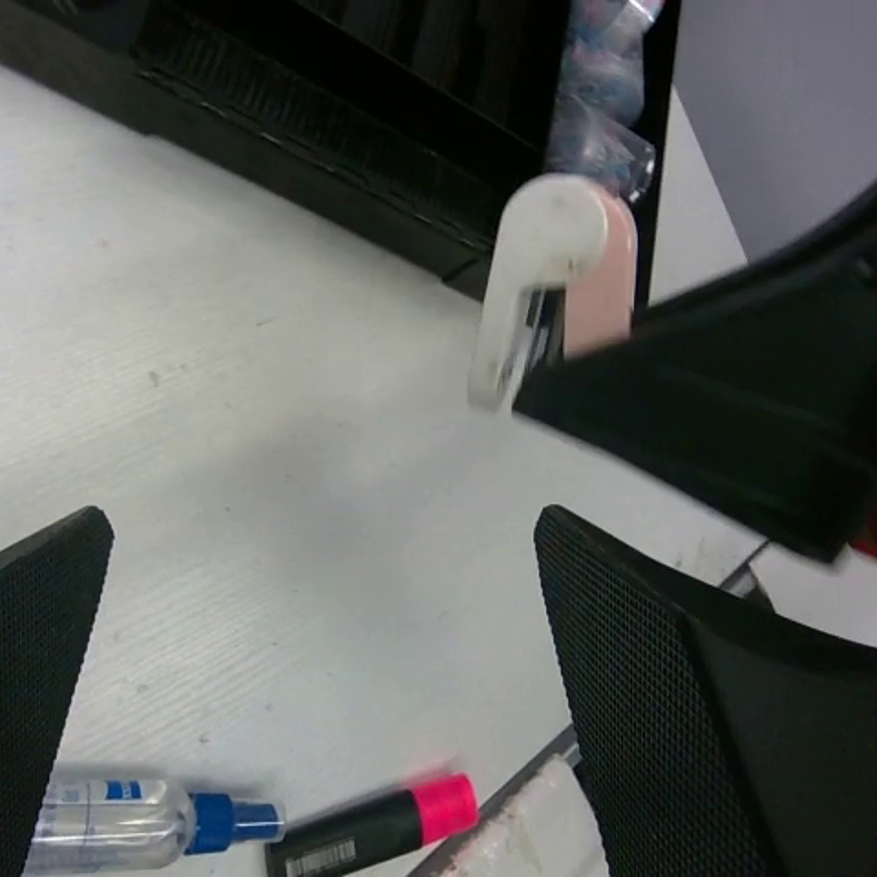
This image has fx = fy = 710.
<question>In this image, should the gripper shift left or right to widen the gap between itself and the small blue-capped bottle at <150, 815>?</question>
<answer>right</answer>
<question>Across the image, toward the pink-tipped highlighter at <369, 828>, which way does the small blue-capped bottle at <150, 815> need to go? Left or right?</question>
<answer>right</answer>
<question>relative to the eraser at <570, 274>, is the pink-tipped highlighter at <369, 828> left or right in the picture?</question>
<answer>left</answer>
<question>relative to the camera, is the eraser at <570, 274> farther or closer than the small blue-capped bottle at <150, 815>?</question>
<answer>closer</answer>
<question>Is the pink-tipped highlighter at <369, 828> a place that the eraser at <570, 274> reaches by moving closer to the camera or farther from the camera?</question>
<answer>farther</answer>
